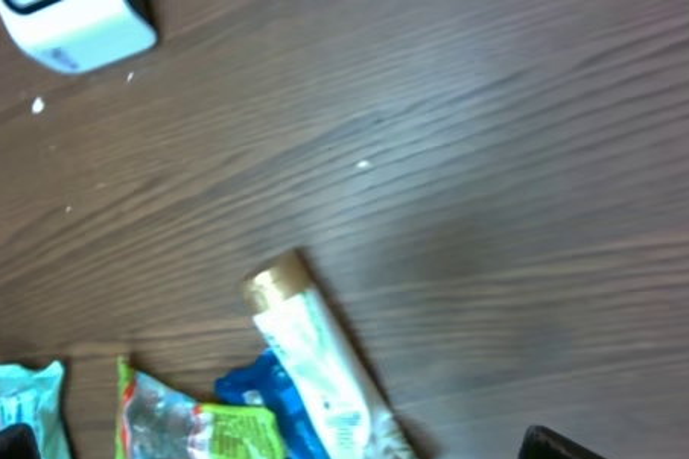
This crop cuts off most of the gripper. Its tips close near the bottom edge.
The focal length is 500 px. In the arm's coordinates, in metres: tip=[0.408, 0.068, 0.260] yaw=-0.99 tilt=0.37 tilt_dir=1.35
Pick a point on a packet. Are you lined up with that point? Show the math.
Packet: at (17, 392)
Spot straight below the gripper: (376, 260)
Offset right in the image ≈ -0.293 m
Offset up in the image ≈ -0.124 m
Image right, in the arm's axes = (cos(yaw), sin(yaw)) = (cos(-0.99), sin(-0.99)) = (0.549, -0.836)
Image up, in the arm's axes = (-sin(yaw), cos(yaw)) = (0.836, 0.549)
Move = offset right × image right + offset up × image up = -0.293 × (0.549, -0.836) + (-0.124) × (0.836, 0.549) = (-0.265, 0.177) m
Goal = tip + move = (0.408, 0.068) + (-0.265, 0.177) = (0.143, 0.245) m
Length of the move = √((-0.265)² + 0.177²) = 0.319 m
Lined up (within 0.02 m)? 0.319 ≥ 0.02, so no
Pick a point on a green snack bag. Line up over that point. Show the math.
Green snack bag: at (200, 450)
Spot straight below the gripper: (376, 260)
Offset right in the image ≈ -0.121 m
Offset up in the image ≈ -0.144 m
Image right, in the arm's axes = (cos(yaw), sin(yaw)) = (cos(-0.99), sin(-0.99)) = (0.549, -0.836)
Image up, in the arm's axes = (-sin(yaw), cos(yaw)) = (0.836, 0.549)
Move = offset right × image right + offset up × image up = -0.121 × (0.549, -0.836) + (-0.144) × (0.836, 0.549) = (-0.187, 0.022) m
Goal = tip + move = (0.408, 0.068) + (-0.187, 0.022) = (0.221, 0.090) m
Length of the move = √((-0.187)² + 0.022²) = 0.188 m
Lined up already (within 0.02 m)? 0.188 ≥ 0.02, so no
